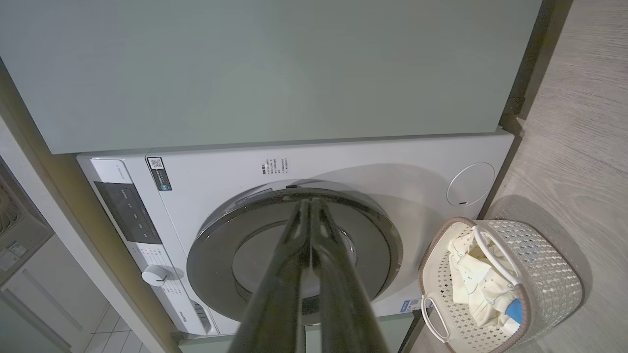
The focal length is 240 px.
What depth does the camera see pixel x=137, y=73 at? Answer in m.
Its depth is about 0.326 m.
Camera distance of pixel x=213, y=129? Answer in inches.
It's about 14.8 in away.
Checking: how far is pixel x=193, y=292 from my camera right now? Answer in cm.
59.4 cm, roughly.
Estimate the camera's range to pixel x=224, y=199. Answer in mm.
446 mm from the camera.
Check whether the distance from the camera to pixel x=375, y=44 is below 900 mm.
yes
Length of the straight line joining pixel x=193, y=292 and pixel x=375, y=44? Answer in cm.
Best guess: 66.9 cm.
